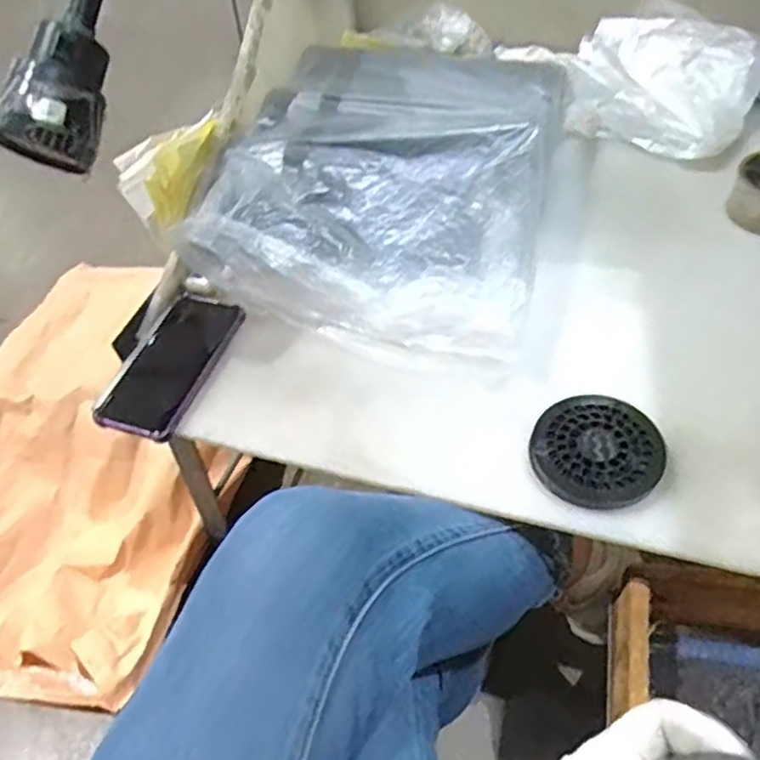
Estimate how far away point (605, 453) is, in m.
0.52
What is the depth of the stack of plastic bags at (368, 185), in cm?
70.1
